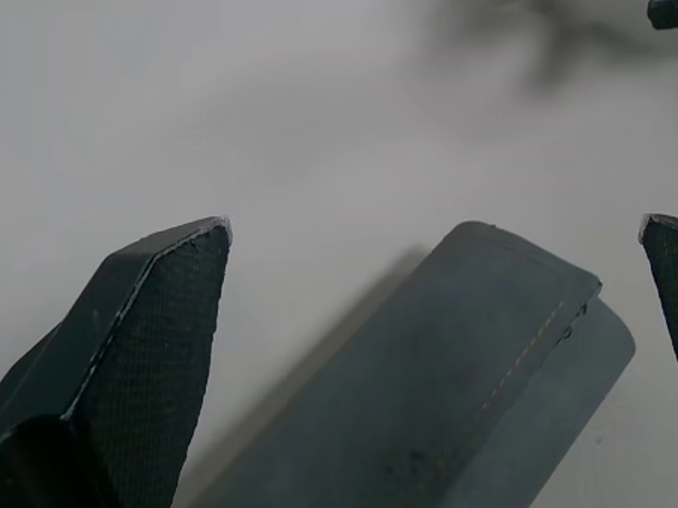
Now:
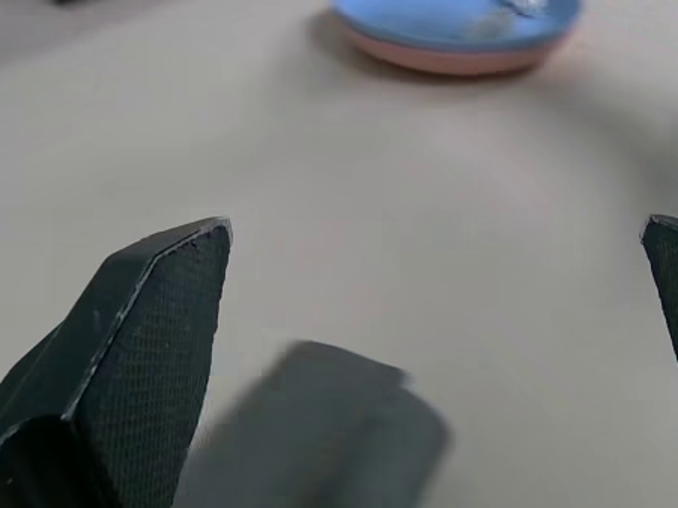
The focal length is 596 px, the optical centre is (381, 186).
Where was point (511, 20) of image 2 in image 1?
out of view
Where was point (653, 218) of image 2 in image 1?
on the gripper
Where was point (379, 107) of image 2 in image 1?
out of view
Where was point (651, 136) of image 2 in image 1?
out of view
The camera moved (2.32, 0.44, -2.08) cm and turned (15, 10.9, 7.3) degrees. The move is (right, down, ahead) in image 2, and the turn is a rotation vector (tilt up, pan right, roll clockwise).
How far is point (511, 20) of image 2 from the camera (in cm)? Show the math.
Match in image 1: out of view, so can't triangulate
Estimated depth ≈ 47.9 cm
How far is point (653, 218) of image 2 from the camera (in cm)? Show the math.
Match in image 1: it moves with the camera, so can't triangulate
Estimated depth ≈ 9.8 cm
